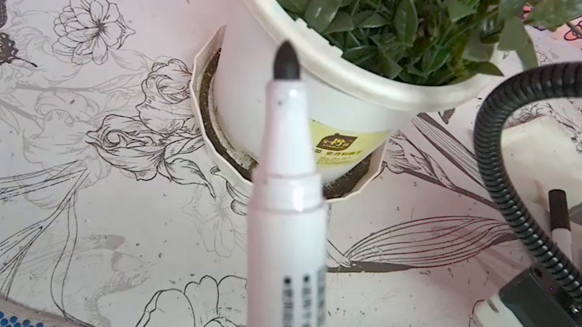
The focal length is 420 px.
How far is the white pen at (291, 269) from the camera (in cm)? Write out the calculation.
Physical size ~ 1.2 cm
Edges: (248, 269), (325, 269)
Size in the image = 325 - 248 = 77 px
Depth = focal length * physical size / size in the image = 420 * 1.2 / 77 = 6.5 cm
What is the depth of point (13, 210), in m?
0.244
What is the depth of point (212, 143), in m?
0.303
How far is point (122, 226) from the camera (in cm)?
25.9
